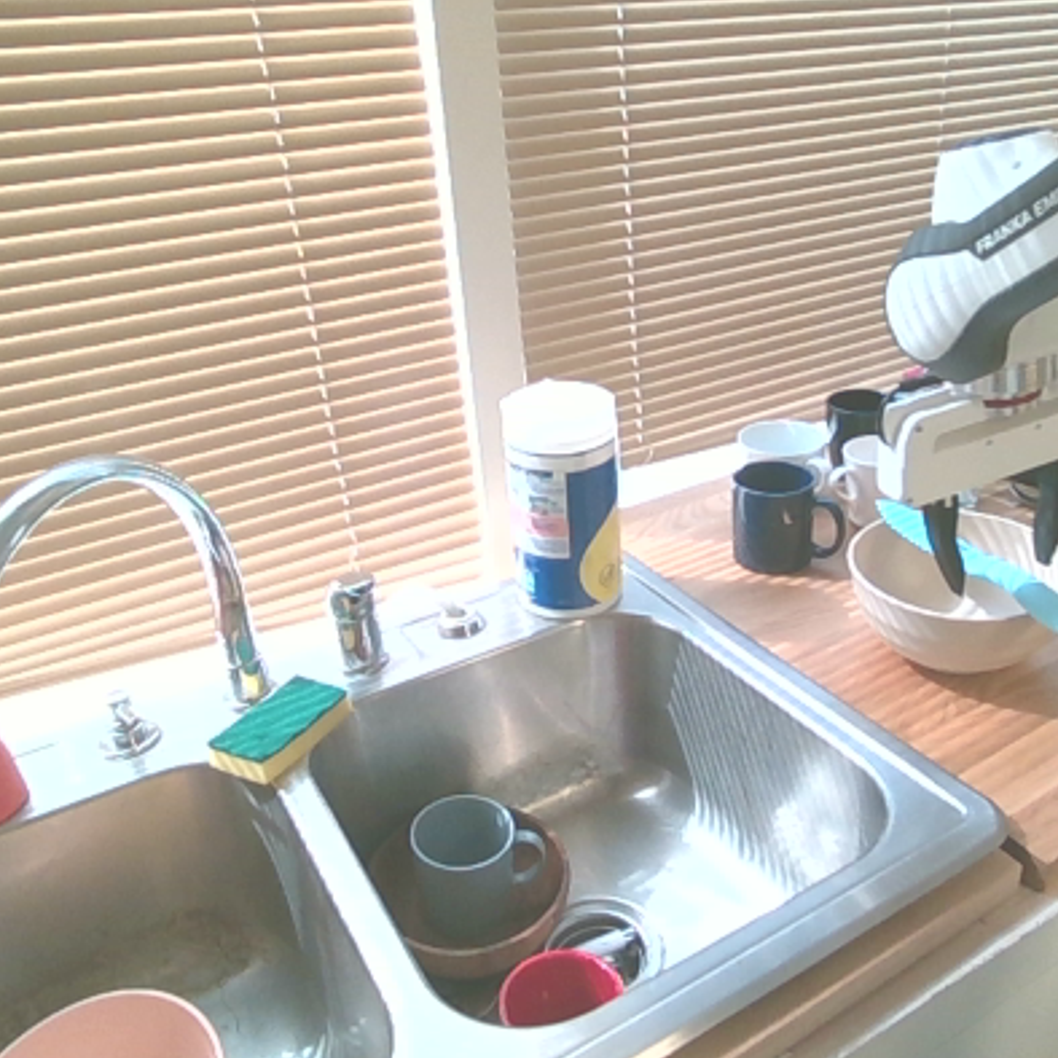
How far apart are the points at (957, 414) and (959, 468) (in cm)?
4.4
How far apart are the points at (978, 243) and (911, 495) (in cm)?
24.7
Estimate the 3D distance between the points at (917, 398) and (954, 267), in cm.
18.2
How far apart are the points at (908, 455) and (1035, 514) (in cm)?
16.5
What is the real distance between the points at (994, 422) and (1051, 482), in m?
0.086
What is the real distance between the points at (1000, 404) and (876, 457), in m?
0.095
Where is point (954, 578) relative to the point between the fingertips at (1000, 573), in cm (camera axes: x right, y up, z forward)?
-4.7, -0.1, -2.8
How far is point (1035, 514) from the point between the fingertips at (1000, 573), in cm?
5.6
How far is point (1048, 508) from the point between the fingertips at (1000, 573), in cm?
6.5
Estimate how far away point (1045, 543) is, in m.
0.863
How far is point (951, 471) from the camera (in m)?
0.792
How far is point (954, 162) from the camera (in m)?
0.718
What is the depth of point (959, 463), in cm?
79.2
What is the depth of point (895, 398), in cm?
77.5
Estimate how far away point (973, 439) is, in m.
0.789
